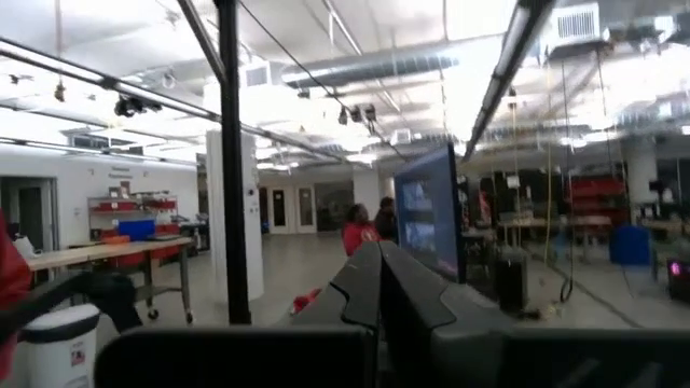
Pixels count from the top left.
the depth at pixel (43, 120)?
187.0 inches.

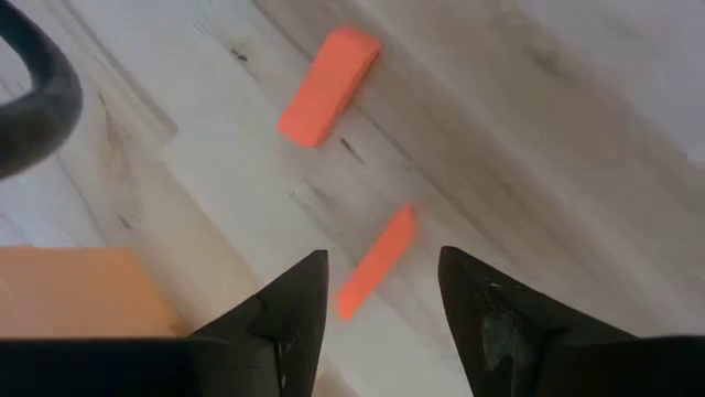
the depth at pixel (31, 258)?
6.3 inches.

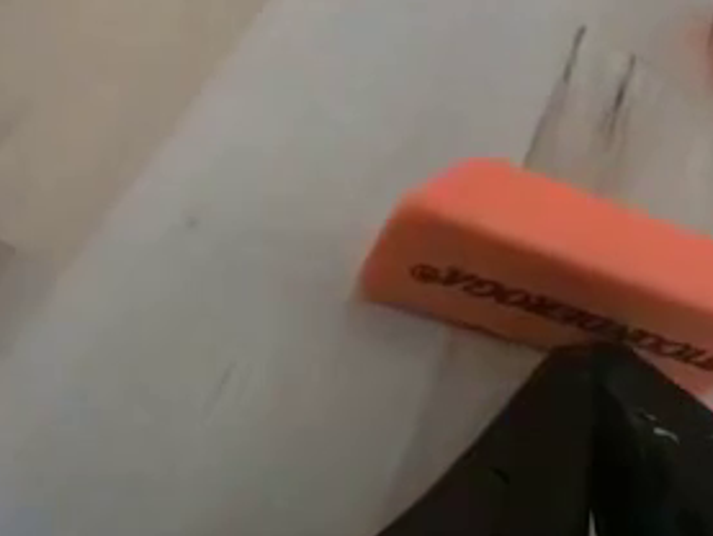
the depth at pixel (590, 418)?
3.2 inches.

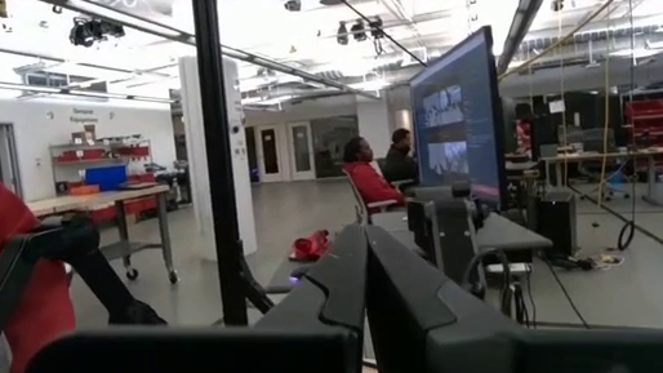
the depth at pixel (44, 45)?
183.9 inches.

